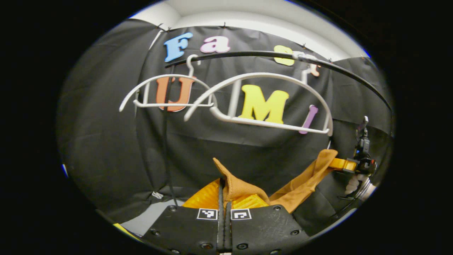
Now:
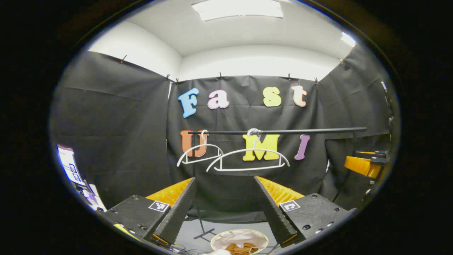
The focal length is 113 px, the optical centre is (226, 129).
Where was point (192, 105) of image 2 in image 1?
[180, 48]
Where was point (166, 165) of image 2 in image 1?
[133, 125]
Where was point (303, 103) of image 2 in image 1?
[317, 73]
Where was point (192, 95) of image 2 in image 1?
[183, 39]
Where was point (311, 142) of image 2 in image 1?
[317, 118]
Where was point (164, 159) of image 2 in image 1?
[132, 116]
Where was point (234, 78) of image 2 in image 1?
[241, 29]
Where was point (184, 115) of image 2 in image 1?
[166, 59]
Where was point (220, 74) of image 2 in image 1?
[224, 24]
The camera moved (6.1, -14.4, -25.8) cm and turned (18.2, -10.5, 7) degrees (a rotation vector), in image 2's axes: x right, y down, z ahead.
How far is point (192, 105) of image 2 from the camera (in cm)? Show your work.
In image 1: (180, 48)
Lens distortion: too large to triangulate
Depth ≈ 106.8 cm
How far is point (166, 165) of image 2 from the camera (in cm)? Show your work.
In image 1: (133, 125)
Lens distortion: too large to triangulate
Depth ≈ 97.8 cm
